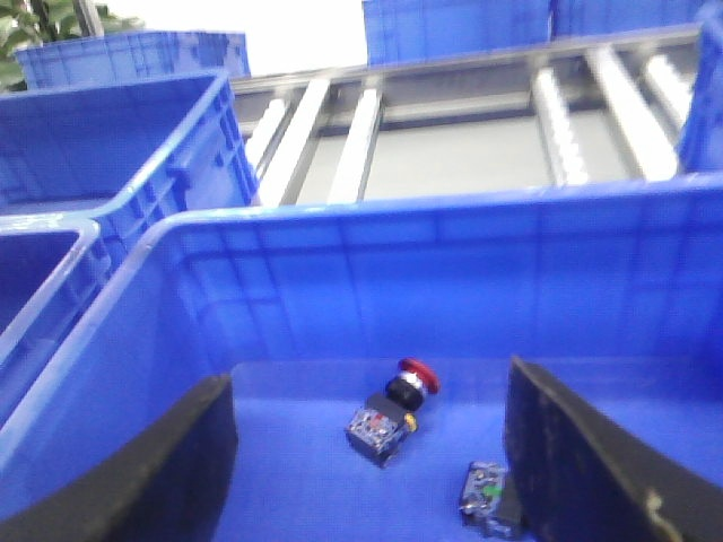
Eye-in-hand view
- Please report the distance between the lens and pixel x=629, y=164. Round it.
- 28 inches
- Please report the distance between the lens and pixel x=148, y=344. Round it.
- 15 inches
- Please report the distance between the lens and pixel x=532, y=448. Round it.
- 4 inches
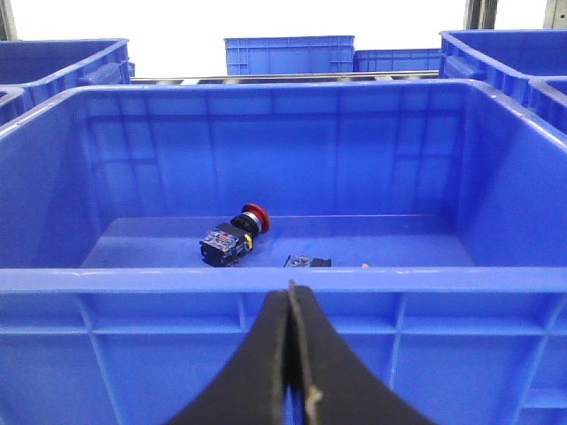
- Please report the distance between the lens and pixel x=88, y=178. Round it.
- 19 inches
- Please report the distance between the lens and pixel x=351, y=249. Round it.
- 18 inches
- Please report the distance between the lens and pixel x=525, y=329. Round it.
- 8 inches
